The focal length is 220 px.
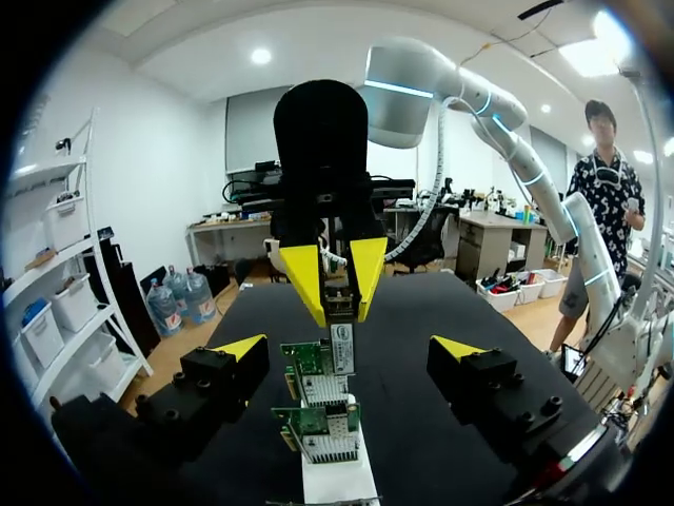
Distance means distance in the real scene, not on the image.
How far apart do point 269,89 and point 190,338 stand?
3.33 meters

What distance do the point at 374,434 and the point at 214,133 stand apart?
3759 millimetres

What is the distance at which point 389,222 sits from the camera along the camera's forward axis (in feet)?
9.11

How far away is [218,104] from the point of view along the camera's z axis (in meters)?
2.38

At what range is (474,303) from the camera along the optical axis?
0.51 meters

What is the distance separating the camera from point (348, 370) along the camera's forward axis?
5.26 inches

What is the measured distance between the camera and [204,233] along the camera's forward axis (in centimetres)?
261.6

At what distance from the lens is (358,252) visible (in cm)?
13.7

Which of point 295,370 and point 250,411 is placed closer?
point 295,370

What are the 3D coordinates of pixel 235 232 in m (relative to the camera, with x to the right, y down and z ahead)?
(-1.681, -0.381, 3.014)

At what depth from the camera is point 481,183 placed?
2710mm

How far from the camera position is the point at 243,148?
9.063ft

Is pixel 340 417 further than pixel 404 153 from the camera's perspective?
No

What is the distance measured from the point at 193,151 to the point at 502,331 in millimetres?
3333

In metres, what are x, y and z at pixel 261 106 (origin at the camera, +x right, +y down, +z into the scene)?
(-1.264, -2.222, 2.536)

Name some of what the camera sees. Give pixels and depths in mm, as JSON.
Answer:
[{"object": "optical module", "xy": [343, 346], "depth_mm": 126}]

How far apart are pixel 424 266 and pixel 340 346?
269.2 cm

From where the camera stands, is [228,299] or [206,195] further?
[206,195]
